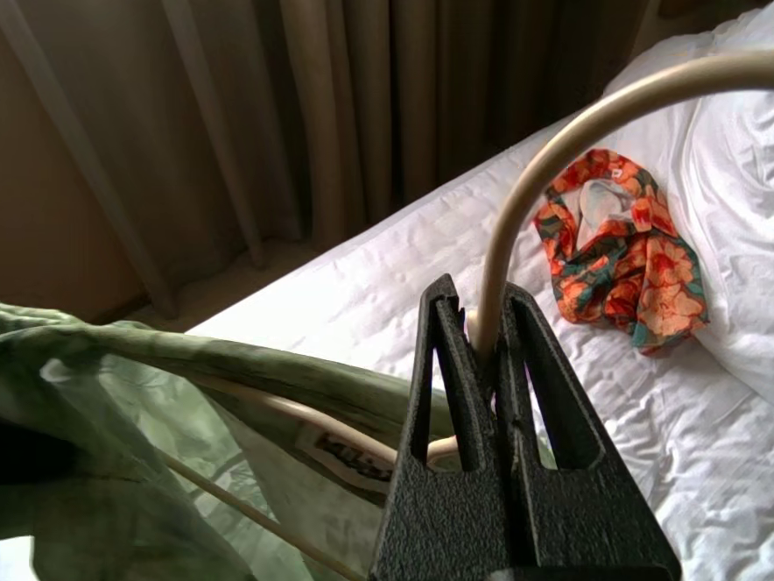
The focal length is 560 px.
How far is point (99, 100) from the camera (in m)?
1.474
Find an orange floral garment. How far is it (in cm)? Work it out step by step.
Position in the image: (628, 283)
Endpoints: (553, 287), (673, 225)
Apparent span = √((673 − 553)² + (287 − 225)²) = 135 px
Actual span ≈ 23.0 cm
Depth = focal length × actual span ÷ apparent span = 560 × 23.0 ÷ 135 = 95.4 cm
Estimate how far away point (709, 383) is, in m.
0.910
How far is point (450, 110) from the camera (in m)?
1.896
